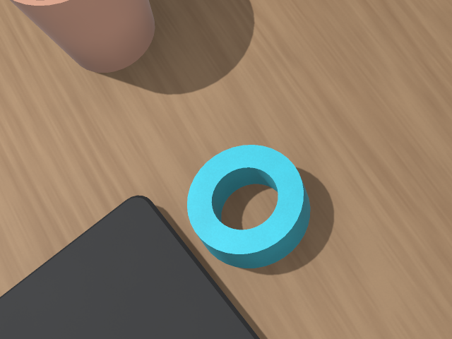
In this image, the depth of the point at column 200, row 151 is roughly 52.9 cm.
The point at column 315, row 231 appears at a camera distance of 49.6 cm.
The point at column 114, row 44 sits 53.8 cm from the camera.
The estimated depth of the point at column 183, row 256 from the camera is 49.3 cm.
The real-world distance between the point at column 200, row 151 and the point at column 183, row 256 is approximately 6.2 cm.
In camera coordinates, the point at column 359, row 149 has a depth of 50.9 cm.
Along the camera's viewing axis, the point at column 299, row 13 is 55.1 cm out.
